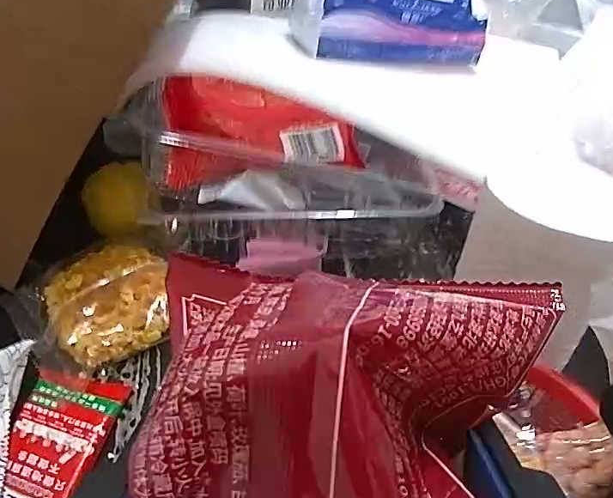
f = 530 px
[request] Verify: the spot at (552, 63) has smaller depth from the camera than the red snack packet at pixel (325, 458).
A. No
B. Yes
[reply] A
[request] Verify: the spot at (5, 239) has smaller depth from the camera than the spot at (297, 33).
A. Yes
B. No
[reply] A
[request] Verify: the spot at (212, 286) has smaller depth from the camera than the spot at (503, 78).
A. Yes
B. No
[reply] A
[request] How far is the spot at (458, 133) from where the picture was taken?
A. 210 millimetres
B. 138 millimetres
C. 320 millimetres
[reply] C
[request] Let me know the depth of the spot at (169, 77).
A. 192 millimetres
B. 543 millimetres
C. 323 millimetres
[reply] C
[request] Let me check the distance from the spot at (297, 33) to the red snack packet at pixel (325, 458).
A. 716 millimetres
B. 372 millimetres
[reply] B
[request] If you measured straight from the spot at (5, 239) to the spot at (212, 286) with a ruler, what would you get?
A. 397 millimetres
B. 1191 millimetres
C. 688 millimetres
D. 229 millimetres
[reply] D
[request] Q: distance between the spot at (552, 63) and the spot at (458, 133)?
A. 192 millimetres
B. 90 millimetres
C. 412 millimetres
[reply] A
